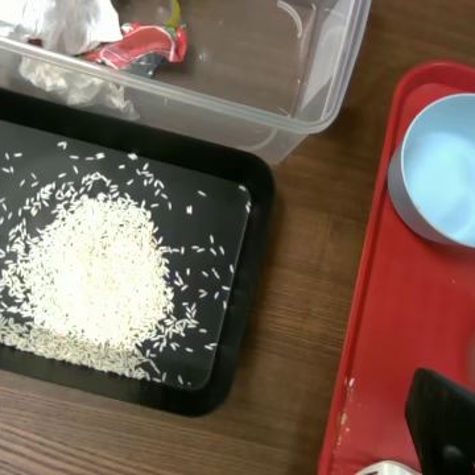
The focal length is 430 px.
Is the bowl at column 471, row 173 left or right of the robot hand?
Right

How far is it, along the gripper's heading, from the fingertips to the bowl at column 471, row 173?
27.8 cm

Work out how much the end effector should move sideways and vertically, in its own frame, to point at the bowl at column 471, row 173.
22.7 cm to the right and 3.7 cm down

